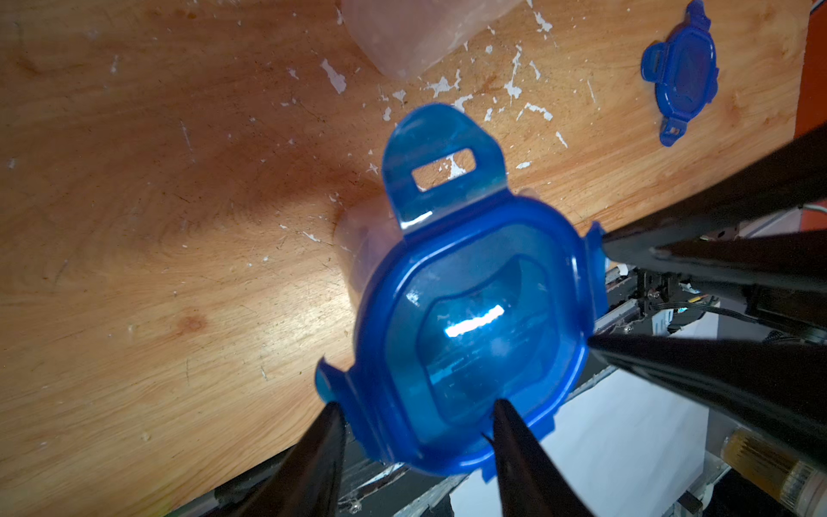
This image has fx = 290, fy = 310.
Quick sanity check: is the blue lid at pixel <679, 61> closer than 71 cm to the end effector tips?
Yes.
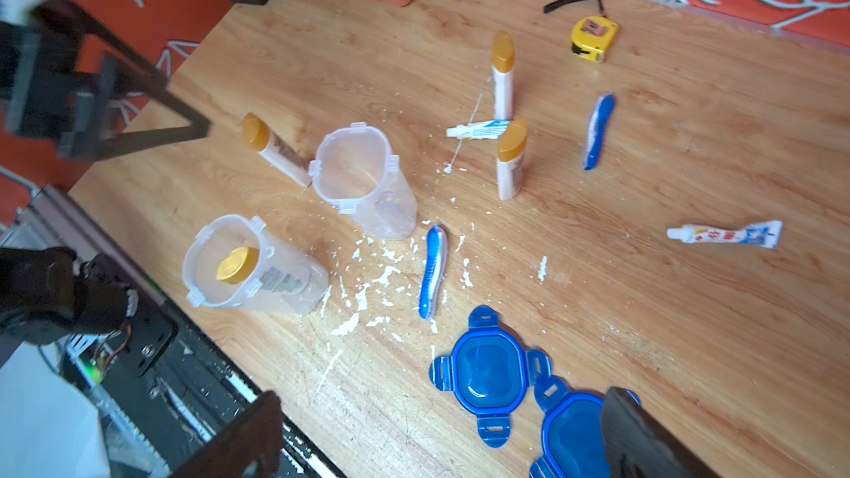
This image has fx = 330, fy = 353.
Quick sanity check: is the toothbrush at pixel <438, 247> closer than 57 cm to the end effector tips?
Yes.
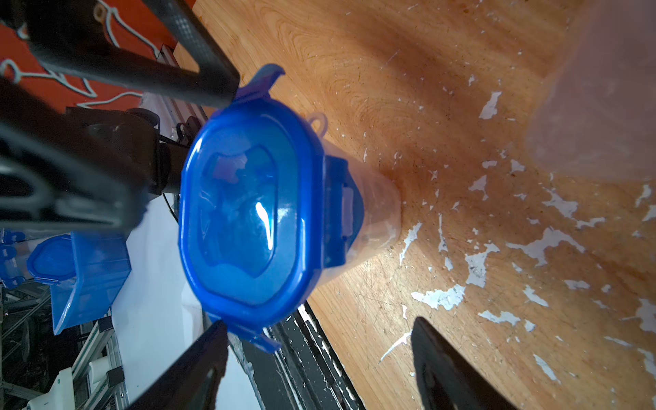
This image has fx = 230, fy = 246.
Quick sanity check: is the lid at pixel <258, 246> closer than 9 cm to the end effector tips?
Yes.
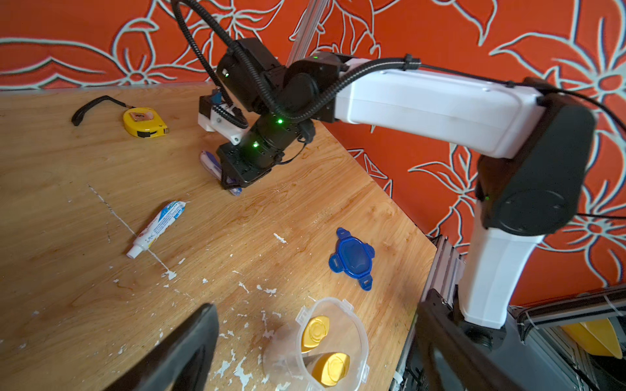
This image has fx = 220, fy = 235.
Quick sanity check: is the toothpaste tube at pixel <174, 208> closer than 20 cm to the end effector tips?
No.
